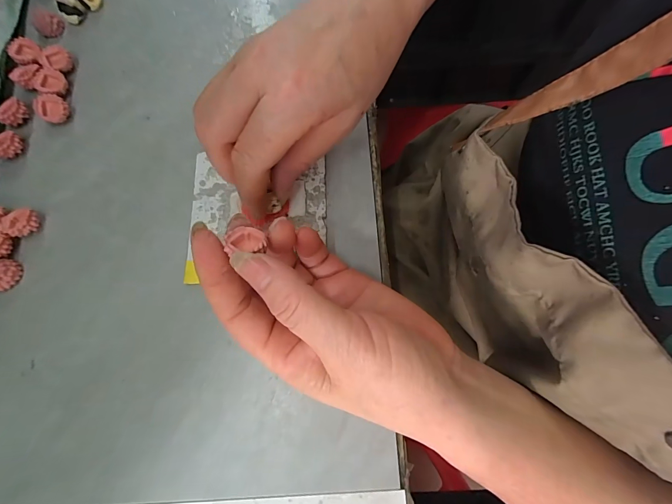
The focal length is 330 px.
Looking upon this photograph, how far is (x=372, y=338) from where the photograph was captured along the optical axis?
0.457 ft

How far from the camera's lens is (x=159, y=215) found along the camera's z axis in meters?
0.224

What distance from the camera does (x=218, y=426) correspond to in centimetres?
18.8

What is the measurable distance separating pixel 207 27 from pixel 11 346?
262mm

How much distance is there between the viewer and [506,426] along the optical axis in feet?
0.542

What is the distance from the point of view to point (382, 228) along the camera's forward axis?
22.6cm

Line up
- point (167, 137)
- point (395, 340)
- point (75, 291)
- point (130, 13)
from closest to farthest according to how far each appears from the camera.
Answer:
point (395, 340), point (75, 291), point (167, 137), point (130, 13)

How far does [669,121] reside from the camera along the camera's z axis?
14.9 centimetres

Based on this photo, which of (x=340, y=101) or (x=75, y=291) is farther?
(x=75, y=291)

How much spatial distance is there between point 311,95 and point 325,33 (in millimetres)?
30

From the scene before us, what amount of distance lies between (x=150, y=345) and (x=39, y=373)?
0.212 feet

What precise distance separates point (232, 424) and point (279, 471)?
0.120 feet

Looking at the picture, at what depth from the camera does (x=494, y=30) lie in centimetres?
45.5

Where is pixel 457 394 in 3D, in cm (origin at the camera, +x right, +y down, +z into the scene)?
(5.6, 6.6, 15.3)

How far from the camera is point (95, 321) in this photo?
8.04 inches

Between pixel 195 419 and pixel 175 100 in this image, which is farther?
pixel 175 100

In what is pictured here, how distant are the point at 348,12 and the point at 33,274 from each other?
243mm

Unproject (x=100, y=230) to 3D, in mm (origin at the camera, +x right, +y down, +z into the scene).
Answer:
(-157, -14, 219)

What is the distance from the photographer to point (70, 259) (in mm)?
213

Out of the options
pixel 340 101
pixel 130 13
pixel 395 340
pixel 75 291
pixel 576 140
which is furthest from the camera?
pixel 130 13

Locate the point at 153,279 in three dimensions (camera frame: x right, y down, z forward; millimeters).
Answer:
(-118, 18, 211)

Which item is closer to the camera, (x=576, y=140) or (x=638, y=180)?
(x=638, y=180)

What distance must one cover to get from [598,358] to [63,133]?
35.4cm
